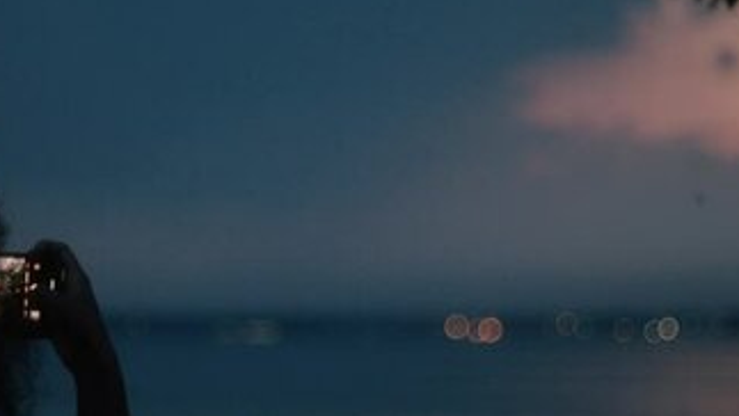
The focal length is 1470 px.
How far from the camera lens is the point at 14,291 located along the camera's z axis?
195 cm

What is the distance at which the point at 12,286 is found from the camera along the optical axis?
6.40 feet

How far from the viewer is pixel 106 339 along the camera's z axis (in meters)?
1.87

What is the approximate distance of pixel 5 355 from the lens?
201 cm

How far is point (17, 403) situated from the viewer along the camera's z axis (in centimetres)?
206
